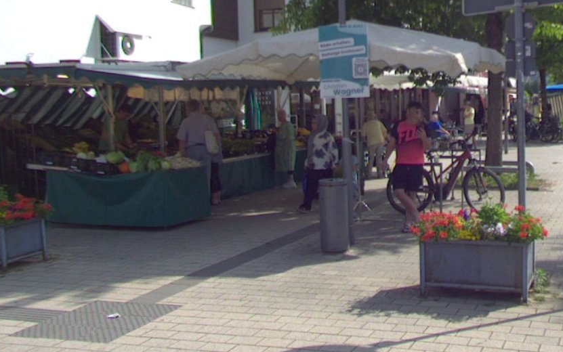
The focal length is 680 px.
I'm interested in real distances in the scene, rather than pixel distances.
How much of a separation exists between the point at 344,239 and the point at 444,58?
2.28 meters

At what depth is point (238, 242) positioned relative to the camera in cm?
873

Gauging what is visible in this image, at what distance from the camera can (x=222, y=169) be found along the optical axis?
41.5 feet

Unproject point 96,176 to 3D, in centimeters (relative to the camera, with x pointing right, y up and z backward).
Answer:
(-246, 1, -999)

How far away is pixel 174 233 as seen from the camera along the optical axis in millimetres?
9615

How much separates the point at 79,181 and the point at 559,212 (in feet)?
22.6

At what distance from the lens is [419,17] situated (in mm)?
12763

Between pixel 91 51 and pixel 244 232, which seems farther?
pixel 91 51

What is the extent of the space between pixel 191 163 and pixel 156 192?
2.96ft

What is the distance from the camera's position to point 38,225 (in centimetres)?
824

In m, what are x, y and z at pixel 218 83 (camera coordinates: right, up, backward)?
(-0.86, 1.29, -9.97)

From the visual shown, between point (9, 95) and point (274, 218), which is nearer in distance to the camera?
point (274, 218)

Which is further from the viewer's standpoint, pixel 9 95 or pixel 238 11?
pixel 238 11

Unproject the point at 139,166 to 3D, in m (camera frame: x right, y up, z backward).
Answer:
(-1.85, 0.14, -9.72)

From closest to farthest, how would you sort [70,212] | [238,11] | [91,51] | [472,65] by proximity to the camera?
[472,65], [70,212], [91,51], [238,11]

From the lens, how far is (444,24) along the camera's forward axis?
12.6m

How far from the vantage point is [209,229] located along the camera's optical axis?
9.85 meters

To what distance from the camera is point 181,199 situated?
1003 cm

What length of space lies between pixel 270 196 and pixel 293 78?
2.51m

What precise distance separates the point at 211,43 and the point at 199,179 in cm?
1305

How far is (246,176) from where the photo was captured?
13271mm

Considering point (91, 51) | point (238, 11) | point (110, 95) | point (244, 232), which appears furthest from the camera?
point (238, 11)

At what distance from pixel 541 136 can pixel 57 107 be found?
59.7 ft
